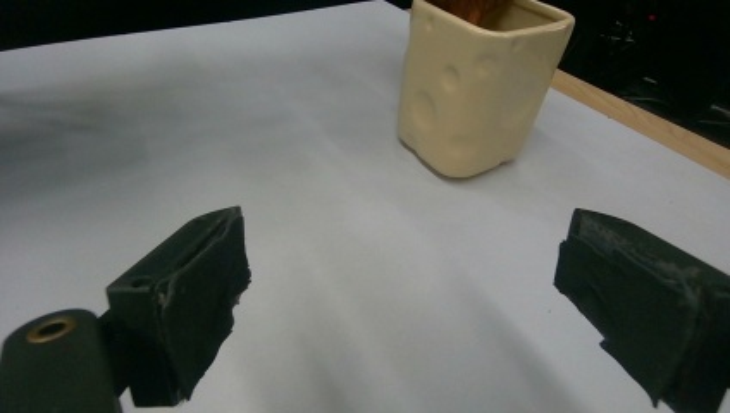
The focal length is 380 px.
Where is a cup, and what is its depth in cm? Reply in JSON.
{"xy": [477, 85], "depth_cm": 22.3}
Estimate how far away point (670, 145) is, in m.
0.366
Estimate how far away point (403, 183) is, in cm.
27.9
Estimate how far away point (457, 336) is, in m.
0.194
